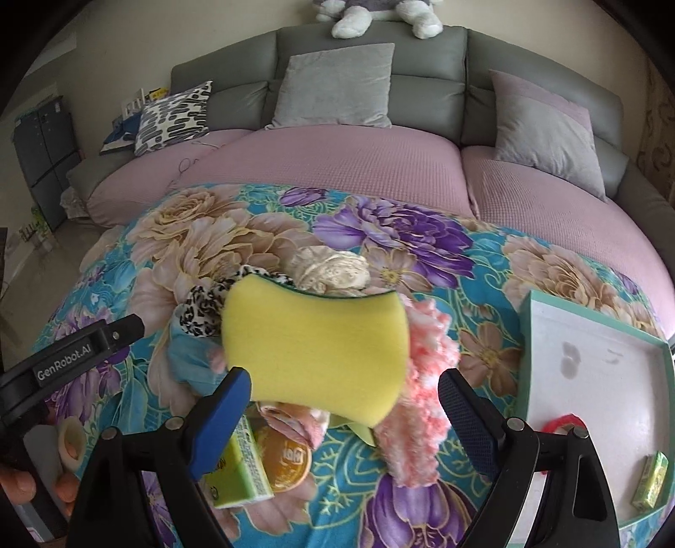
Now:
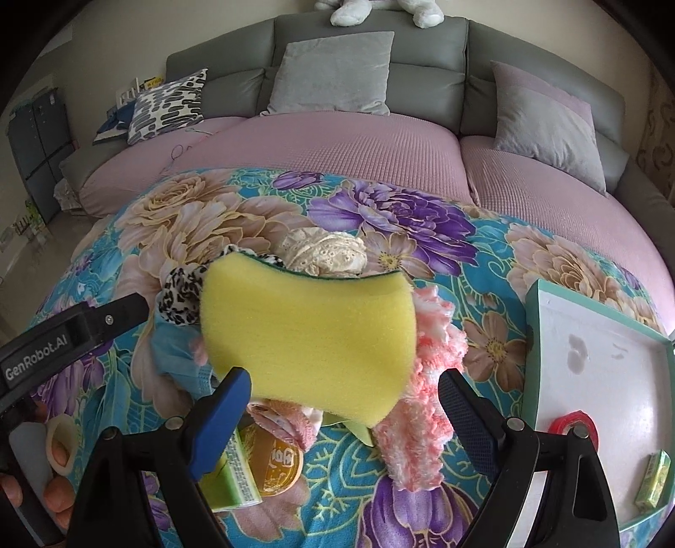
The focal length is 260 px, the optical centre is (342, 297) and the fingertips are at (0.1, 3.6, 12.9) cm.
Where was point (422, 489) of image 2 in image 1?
[419, 486]
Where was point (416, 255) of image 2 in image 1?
[416, 270]
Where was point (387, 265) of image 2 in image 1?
[388, 280]
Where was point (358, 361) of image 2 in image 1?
[360, 369]
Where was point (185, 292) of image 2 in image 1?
[205, 308]
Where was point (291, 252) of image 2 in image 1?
[300, 271]
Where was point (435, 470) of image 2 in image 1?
[431, 468]
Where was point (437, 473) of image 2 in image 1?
[433, 470]
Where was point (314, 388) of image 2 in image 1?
[322, 392]
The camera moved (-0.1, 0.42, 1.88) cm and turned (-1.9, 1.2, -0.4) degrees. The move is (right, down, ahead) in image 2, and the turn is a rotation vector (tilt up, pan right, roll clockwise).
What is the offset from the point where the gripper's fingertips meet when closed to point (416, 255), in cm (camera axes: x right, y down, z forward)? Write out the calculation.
In image 1: (416, 270)
Lens distortion: small
With the camera's turn undone = (416, 270) rotated by (1.9, -1.2, 0.4) degrees = (411, 262)
Parallax in y = 262 - 255 = 7 px, too small to triangulate
Estimated depth ≈ 25.5 cm
Right of the camera ≈ 7.6 cm
Down from the camera ≈ -4.3 cm
Offset = (right, down, depth) - fingertips = (7.6, -4.3, 25.5) - (0.1, 3.6, 12.9) = (7.5, -7.9, 12.6) cm
Between the fingers? no
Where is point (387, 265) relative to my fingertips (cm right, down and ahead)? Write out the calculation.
In image 1: (388, 280)
Lens distortion: small
With the camera's turn undone = (388, 280) rotated by (1.9, -1.2, 0.4) degrees = (383, 272)
Parallax in y = 272 - 265 = 7 px, too small to triangulate
Estimated depth ≈ 24.6 cm
Right of the camera = (x - centre x) × depth / focal length = (387 - 342) × 24.6 / 260 = 4.3 cm
Down from the camera = (y - centre y) × depth / focal length = (265 - 297) × 24.6 / 260 = -3.0 cm
Offset = (right, down, depth) - fingertips = (4.3, -3.0, 24.6) - (0.1, 3.6, 12.9) = (4.2, -6.6, 11.7) cm
Between the fingers? no
